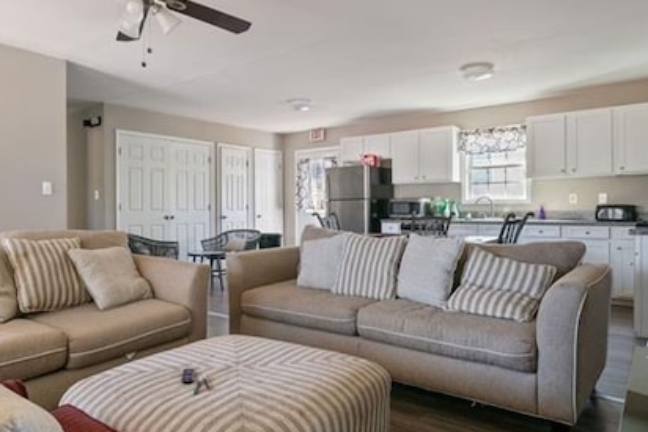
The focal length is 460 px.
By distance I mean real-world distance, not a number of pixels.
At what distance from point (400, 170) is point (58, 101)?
4510 millimetres

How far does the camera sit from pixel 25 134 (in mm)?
3749

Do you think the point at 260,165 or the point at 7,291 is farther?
the point at 260,165

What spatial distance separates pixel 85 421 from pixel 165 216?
209 inches

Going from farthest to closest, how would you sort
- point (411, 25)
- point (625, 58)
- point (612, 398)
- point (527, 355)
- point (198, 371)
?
point (625, 58)
point (411, 25)
point (612, 398)
point (527, 355)
point (198, 371)

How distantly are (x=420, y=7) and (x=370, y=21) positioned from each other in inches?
15.1

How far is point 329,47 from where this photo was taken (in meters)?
3.82

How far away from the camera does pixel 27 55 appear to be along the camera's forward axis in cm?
371

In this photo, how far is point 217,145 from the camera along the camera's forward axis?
7228mm

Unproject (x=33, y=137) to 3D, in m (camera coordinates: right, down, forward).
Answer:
(-2.53, -0.69, 3.80)

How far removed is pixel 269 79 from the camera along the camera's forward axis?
474 cm

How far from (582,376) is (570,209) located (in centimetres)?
410

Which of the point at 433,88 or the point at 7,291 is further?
the point at 433,88

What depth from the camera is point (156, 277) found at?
3.04 metres

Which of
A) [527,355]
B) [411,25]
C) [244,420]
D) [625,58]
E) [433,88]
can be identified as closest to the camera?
[244,420]

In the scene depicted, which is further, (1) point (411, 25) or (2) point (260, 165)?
(2) point (260, 165)

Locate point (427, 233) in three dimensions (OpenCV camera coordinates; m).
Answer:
(1.02, 0.15, 4.76)

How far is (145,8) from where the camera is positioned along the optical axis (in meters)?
2.27

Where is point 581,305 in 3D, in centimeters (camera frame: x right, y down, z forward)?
(112, 38, 217)

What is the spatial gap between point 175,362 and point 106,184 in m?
4.53

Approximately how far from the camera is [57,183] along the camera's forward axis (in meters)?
4.02

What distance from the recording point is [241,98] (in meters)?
5.58

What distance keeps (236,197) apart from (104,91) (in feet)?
9.65
